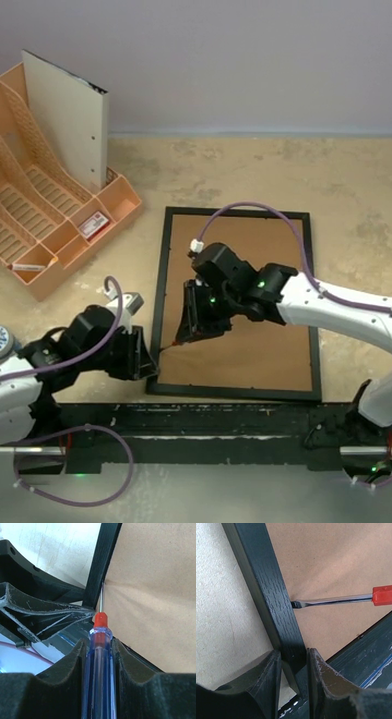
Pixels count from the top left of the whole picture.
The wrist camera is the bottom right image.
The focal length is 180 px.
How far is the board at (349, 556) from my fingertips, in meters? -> 0.099 meters
